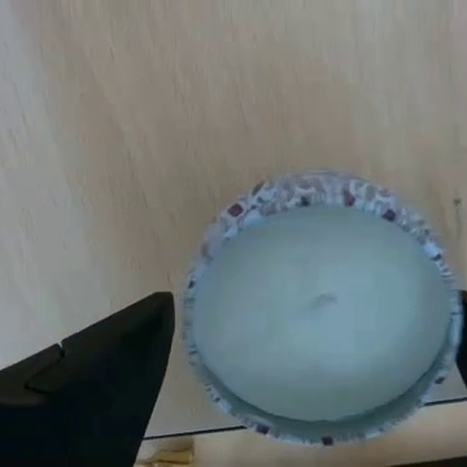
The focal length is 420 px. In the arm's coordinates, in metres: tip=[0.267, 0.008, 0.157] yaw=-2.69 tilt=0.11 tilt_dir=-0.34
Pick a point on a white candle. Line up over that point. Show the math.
White candle: pixel (322, 308)
Where the gripper would land: (308, 307)
Error right in the image ≈ 0.003 m
Error up in the image ≈ 0.008 m
Image right, in the arm's axes = (cos(yaw), sin(yaw)) = (cos(-2.69), sin(-2.69)) = (-0.900, -0.436)
Image up, in the arm's axes = (-sin(yaw), cos(yaw)) = (0.436, -0.900)
Move = error right * image right + error up * image up = 0.003 * (-0.900, -0.436) + 0.008 * (0.436, -0.900) = (0.001, -0.009) m
New position = tip + move = (0.267, 0.008) + (0.001, -0.009) = (0.268, -0.001) m
Distance to move = sqrt(0.001^2 + (-0.009)^2) = 0.009 m
Lined up to begin with (within 0.02 m)? 0.009 < 0.02, so yes
